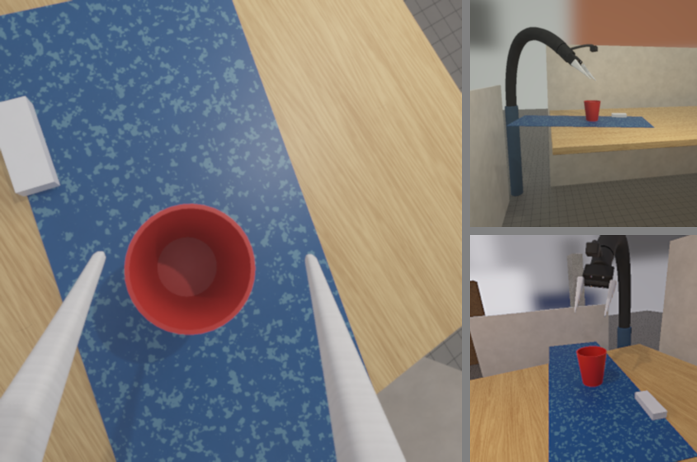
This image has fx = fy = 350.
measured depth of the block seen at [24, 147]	30.6 centimetres.
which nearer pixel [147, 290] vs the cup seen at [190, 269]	Pixel [147, 290].
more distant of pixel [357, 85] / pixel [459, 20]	Pixel [459, 20].
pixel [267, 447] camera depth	33.1 centimetres.
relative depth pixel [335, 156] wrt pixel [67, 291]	5.3 centimetres.
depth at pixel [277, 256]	34.8 centimetres.
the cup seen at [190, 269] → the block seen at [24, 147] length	17.8 centimetres.
